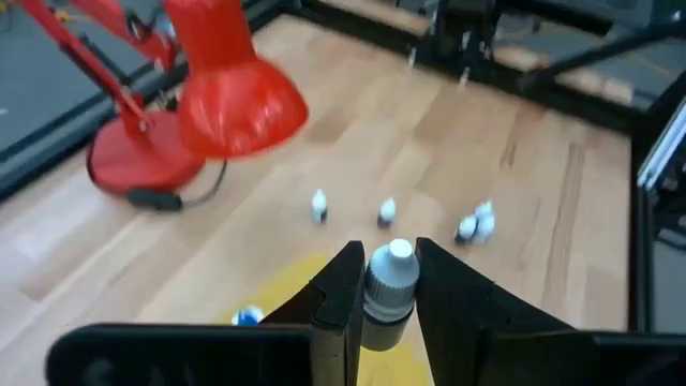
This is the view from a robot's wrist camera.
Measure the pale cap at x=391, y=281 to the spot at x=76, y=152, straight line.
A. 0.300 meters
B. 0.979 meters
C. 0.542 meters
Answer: C. 0.542 meters
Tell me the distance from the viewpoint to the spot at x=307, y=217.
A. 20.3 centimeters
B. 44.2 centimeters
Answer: B. 44.2 centimeters
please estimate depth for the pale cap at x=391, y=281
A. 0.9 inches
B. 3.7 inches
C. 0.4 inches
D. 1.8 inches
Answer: B. 3.7 inches
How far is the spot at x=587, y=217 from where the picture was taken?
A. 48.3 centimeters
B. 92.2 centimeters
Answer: A. 48.3 centimeters
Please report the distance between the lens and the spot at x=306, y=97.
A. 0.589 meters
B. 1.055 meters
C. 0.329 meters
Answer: A. 0.589 meters
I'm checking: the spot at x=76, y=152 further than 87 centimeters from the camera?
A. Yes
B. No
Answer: B. No
